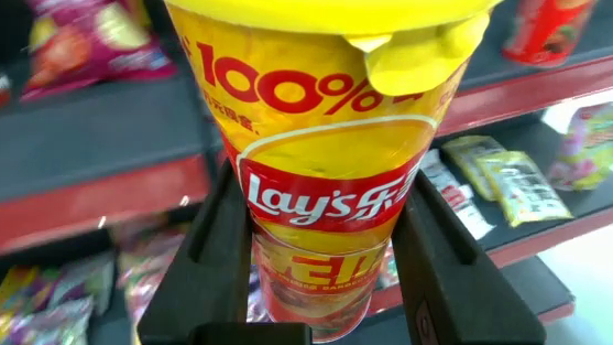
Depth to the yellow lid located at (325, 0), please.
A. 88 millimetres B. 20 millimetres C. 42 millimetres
C
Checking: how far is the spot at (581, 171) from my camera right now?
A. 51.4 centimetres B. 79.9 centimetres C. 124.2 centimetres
B
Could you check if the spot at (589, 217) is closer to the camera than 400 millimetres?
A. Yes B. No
B
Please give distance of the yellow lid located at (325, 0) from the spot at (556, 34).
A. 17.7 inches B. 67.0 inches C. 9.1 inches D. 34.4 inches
A
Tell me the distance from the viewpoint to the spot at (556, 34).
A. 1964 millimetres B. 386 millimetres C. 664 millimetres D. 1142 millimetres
B
